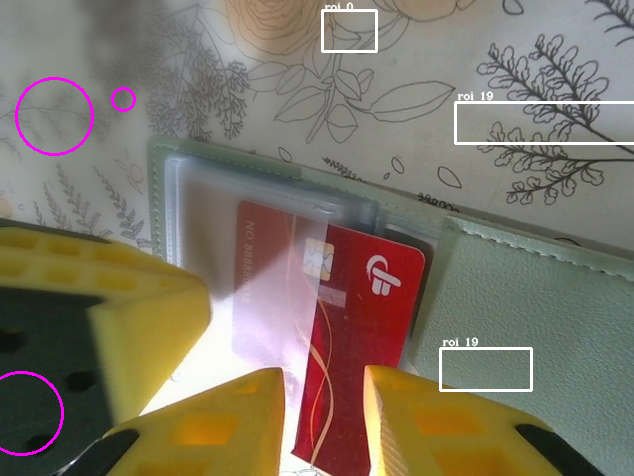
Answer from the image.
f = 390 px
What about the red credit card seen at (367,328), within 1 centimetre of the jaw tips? no
